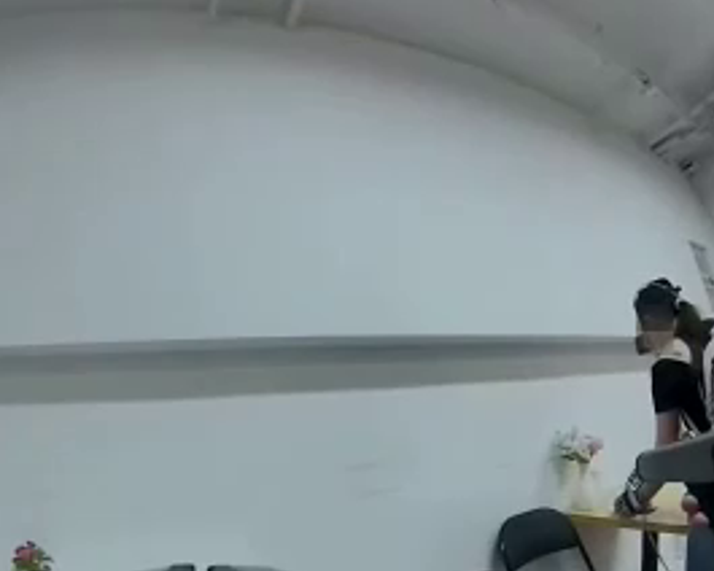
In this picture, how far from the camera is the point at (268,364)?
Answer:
134.9 centimetres
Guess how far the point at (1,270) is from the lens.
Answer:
90.7 centimetres
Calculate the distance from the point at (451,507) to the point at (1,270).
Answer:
178.1 centimetres
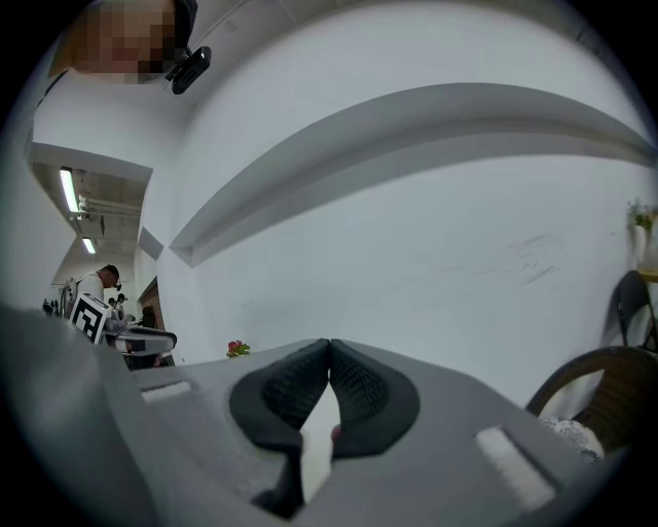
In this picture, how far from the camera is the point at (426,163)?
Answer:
37.1 centimetres
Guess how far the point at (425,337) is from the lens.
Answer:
37.3 centimetres
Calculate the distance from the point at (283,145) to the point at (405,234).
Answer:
43.0 centimetres
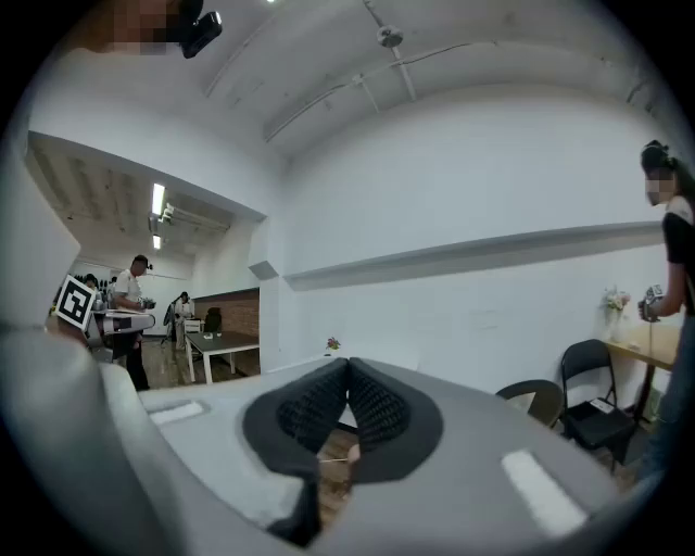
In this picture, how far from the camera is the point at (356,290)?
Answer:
135.0 centimetres
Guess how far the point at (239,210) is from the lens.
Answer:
147.0 centimetres
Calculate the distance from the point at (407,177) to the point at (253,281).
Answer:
214.2 centimetres
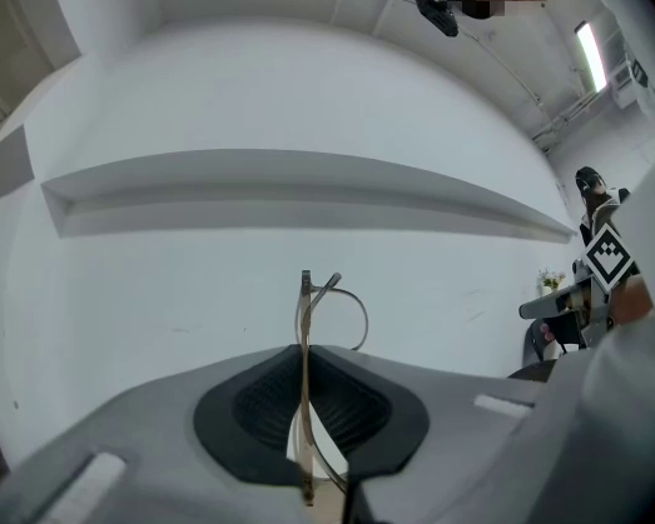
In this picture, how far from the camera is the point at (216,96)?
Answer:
40.8 centimetres
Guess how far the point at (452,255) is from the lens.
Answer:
74.5 centimetres
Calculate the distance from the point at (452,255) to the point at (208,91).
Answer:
110.6 centimetres
